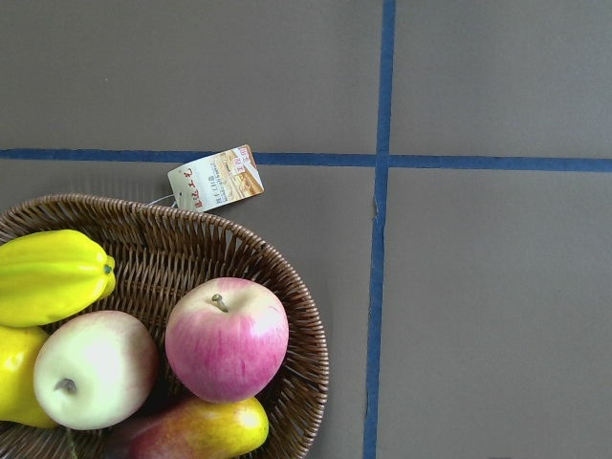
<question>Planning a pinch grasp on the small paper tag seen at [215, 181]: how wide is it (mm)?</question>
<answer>~41mm</answer>
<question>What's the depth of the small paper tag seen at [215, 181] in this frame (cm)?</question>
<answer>~36.0cm</answer>
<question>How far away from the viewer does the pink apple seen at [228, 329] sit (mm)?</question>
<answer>~274mm</answer>
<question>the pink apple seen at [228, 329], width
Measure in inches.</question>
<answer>~3.1in</answer>
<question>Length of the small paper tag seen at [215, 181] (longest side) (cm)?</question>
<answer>~7.0cm</answer>
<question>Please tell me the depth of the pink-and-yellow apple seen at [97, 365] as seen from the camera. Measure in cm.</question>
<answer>~29.6cm</answer>
